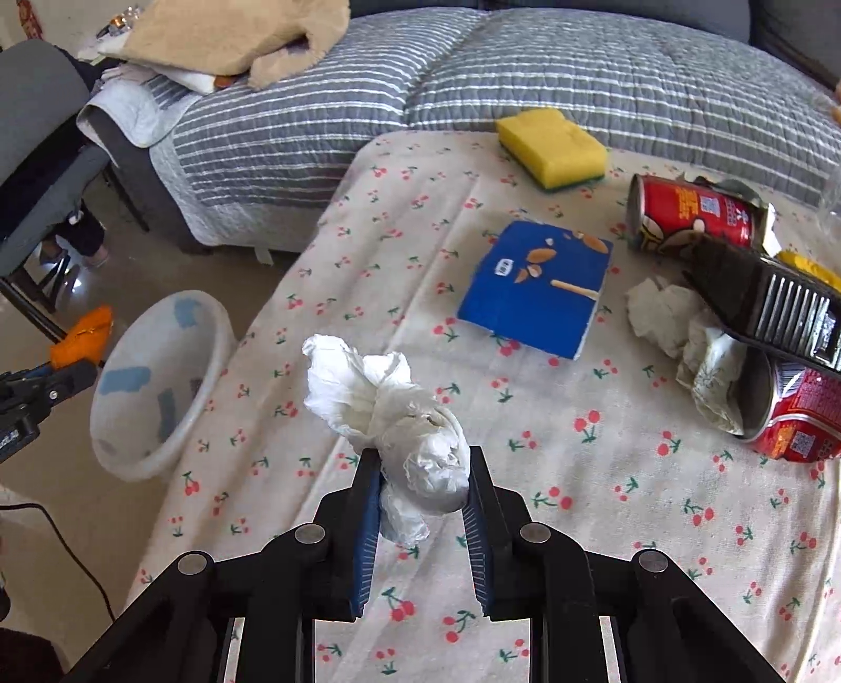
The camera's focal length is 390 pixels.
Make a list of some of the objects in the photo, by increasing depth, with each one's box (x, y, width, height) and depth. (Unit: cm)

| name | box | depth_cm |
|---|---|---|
| red can | [626, 174, 134, 82] | 18.7 |
| blue card | [458, 221, 155, 138] | 20.4 |
| yellow sponge | [496, 108, 111, 82] | 24.8 |
| gray striped sofa | [100, 7, 741, 240] | 28.7 |
| white trash bin | [90, 291, 145, 191] | 35.2 |
| orange object | [214, 75, 25, 14] | 47.3 |

